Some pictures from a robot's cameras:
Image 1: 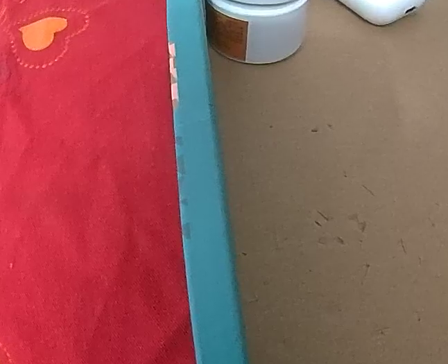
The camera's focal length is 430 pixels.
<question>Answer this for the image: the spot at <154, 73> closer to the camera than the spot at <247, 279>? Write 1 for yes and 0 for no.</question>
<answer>0</answer>
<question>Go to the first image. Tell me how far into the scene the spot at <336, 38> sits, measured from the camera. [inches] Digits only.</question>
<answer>7.2</answer>
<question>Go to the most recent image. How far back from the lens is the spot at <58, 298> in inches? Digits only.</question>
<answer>5.6</answer>
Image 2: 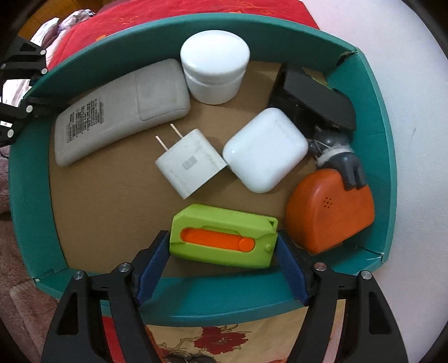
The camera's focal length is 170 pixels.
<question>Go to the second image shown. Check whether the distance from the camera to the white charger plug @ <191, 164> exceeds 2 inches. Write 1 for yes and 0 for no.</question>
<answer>1</answer>
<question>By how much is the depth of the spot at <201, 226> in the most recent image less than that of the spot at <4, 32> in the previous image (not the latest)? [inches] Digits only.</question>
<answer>4.2</answer>
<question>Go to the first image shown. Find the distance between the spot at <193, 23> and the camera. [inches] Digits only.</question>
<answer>4.8</answer>
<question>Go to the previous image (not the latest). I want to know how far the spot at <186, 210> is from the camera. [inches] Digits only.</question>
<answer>3.8</answer>
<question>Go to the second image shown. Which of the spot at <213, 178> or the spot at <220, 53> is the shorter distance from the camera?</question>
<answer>spot at <220, 53></answer>
